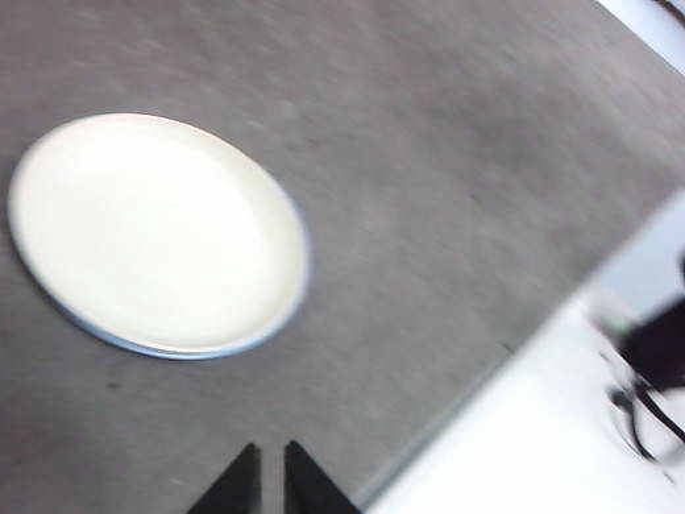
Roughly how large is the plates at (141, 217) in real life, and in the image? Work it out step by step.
Actual size ≈ 22.1 cm
Endpoints: (54, 130), (264, 339)
Size in the image = sqrt((264 - 54)^2 + (339 - 130)^2) = 296 px
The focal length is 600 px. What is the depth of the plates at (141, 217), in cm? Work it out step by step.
Depth = focal length * actual size / size in the image = 600 * 22.1 / 296 = 44.8 cm
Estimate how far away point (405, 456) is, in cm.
42.0
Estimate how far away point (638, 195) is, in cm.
66.0
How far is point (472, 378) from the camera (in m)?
0.471
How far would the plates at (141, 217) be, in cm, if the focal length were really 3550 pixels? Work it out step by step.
Depth = focal length * actual size / size in the image = 3550 * 22.1 / 296 = 265.1 cm
